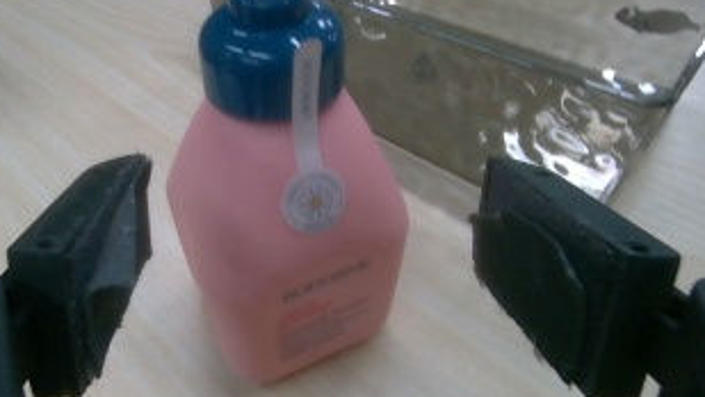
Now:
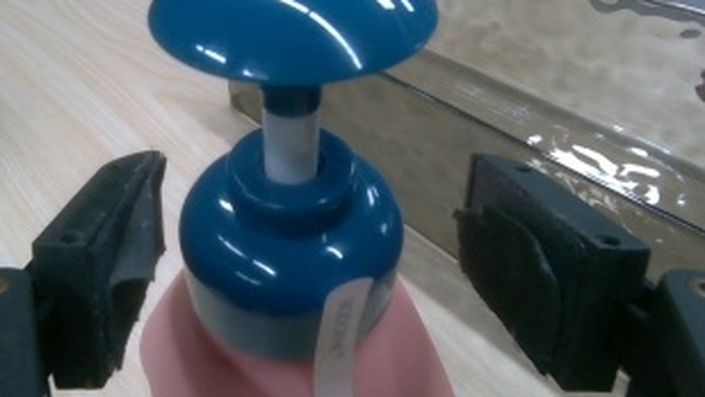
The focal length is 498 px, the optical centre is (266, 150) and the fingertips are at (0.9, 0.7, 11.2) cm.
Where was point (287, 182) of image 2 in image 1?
out of view
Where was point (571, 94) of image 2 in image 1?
[512, 28]
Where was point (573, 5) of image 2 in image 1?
out of view
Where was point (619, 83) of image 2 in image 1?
[549, 14]
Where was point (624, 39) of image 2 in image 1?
out of view
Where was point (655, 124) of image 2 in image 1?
[584, 47]
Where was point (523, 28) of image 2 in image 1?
out of view
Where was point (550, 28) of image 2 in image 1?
out of view
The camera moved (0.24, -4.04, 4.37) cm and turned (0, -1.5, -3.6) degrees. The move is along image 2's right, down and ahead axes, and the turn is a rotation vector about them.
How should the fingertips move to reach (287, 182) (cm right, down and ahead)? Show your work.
Match in image 1: out of view, so can't triangulate
Depth by eye: about 7.4 cm
Right of the camera = (x - centre x) * depth / focal length = (287 - 266) * 7.4 / 498 = 0.3 cm
Down from the camera = (y - centre y) * depth / focal length = (182 - 150) * 7.4 / 498 = 0.5 cm
From the fingertips = (right, down, depth) - fingertips = (0.3, 0.5, 7.4) - (0.9, 0.7, 11.2) = (-0.6, -0.2, -3.8) cm
Between the fingers? maybe
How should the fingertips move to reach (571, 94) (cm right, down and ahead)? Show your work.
Match in image 1: (512, 28)
Lens distortion: small
With the camera's turn undone = (512, 28) rotated by (0, 1.5, 3.6) degrees = (536, 43)
Parallax in y = 43 - 94 = -51 px
Pixels from centre = 43 - 150 = -107 px
Depth = (focal length * move down - pixels from centre * move ahead) / parallax = (498 * (-4.04) - (-107) * 4.37) / (-51) = (-2011.92 - (-467.59)) / (-51) = -1544.33 / (-51) = 30.3 cm
Right of the camera: about 18.8 cm
Down from the camera: about -3.4 cm
From the fingertips = (right, down, depth) - fingertips = (18.8, -3.4, 30.3) - (0.9, 0.7, 11.2) = (17.9, -4.1, 19.1) cm
Between the fingers? no
